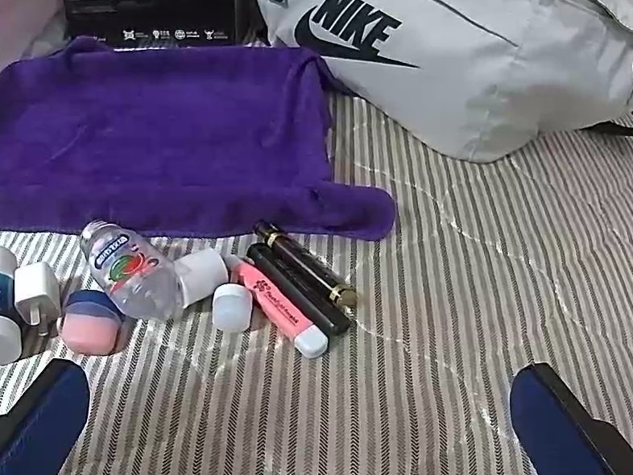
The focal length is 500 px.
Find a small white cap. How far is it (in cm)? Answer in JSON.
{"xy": [232, 307], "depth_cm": 28.2}
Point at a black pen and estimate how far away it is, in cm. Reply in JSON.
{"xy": [308, 270], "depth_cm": 30.4}
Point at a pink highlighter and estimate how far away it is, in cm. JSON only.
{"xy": [283, 307], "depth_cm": 29.2}
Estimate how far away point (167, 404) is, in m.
0.254
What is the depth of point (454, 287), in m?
0.316
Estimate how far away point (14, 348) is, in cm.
25.8
